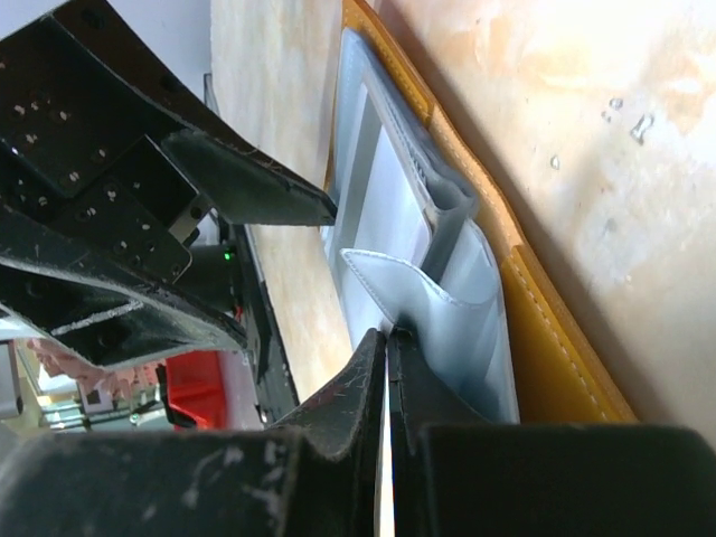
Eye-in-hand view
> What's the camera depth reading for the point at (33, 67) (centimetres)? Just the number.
18.3
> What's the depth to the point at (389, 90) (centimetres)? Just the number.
13.3
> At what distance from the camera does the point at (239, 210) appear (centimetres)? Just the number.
21.3
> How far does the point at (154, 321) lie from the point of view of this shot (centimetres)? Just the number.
17.5
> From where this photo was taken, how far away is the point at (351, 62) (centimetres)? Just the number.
15.0
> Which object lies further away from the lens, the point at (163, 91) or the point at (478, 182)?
point at (163, 91)
